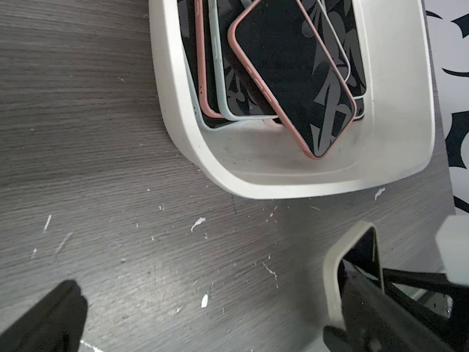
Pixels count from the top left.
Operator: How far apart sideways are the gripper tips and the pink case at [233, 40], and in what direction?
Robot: Estimate: 20mm to the right.
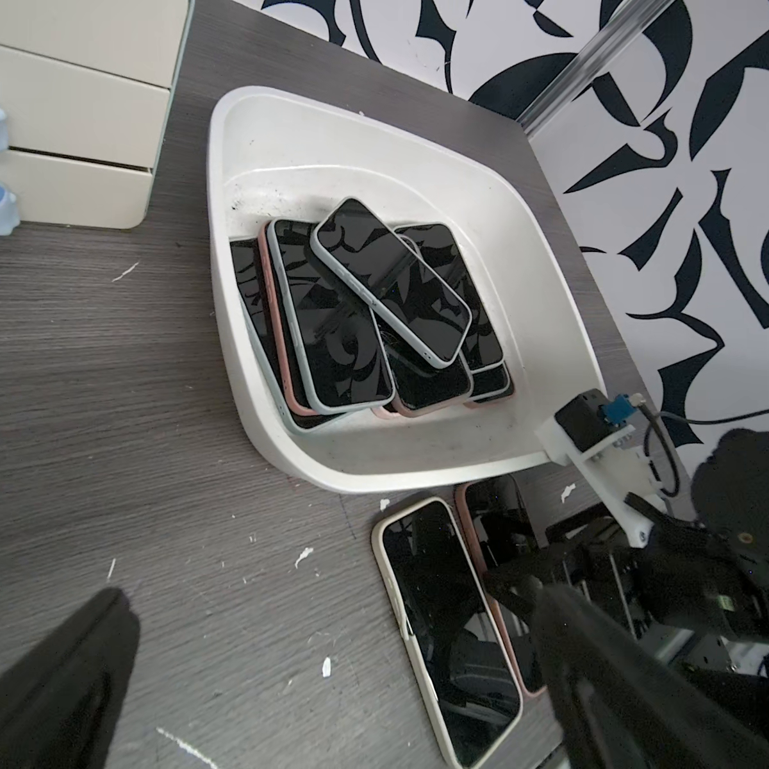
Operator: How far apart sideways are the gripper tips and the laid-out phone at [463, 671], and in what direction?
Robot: Estimate: 94mm to the right.
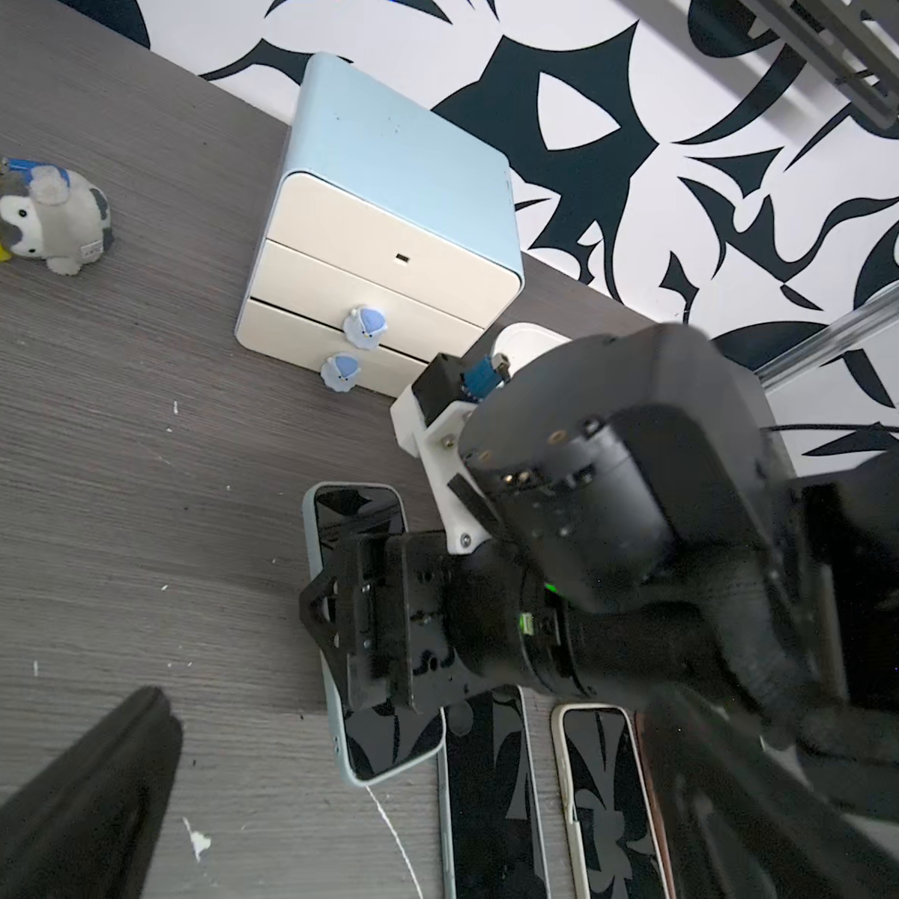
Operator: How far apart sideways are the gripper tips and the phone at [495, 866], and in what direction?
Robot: Estimate: 60mm to the right.
